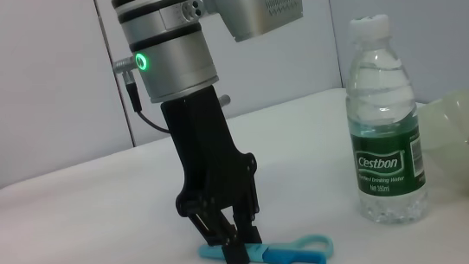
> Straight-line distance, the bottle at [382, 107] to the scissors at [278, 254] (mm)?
147 mm.
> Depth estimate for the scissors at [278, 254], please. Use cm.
42.9 cm.
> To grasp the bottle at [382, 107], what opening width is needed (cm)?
5.6 cm.
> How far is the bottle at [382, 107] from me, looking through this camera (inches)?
16.8 in.
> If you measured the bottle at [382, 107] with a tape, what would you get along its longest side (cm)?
17.5 cm.
